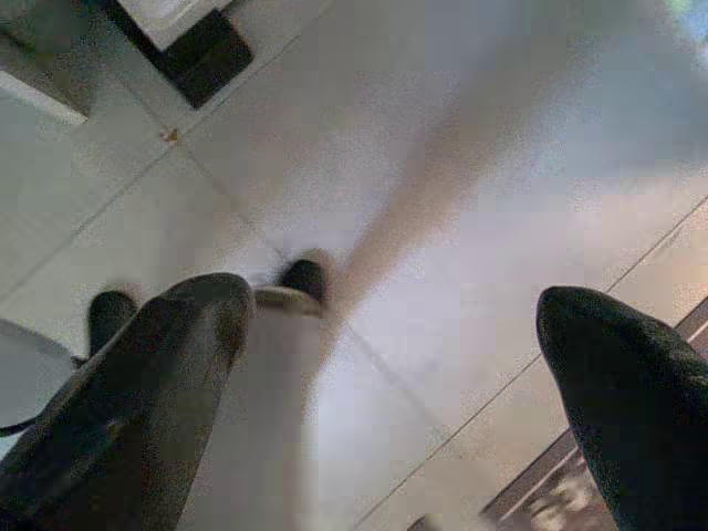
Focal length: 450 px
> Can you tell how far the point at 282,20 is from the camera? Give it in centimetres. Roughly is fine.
60 centimetres from the camera.
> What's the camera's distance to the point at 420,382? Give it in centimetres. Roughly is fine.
Close to 64 centimetres.
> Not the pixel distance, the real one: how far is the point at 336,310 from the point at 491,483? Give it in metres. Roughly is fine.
~0.34 metres
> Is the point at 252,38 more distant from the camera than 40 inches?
No
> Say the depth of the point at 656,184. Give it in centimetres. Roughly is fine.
Around 66 centimetres.
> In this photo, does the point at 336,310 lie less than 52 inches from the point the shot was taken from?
Yes
